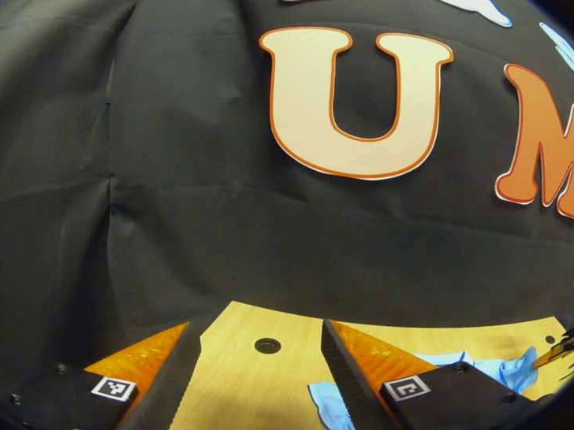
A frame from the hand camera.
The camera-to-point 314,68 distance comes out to 15.5 in.
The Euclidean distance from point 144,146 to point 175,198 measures 5.7 in.
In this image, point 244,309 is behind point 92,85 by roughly 8.6 in.
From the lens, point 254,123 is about 18.8 in away.
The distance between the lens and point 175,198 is 18.9 in.
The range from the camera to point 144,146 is 17.3 in.
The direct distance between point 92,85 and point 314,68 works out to 18.5 in.
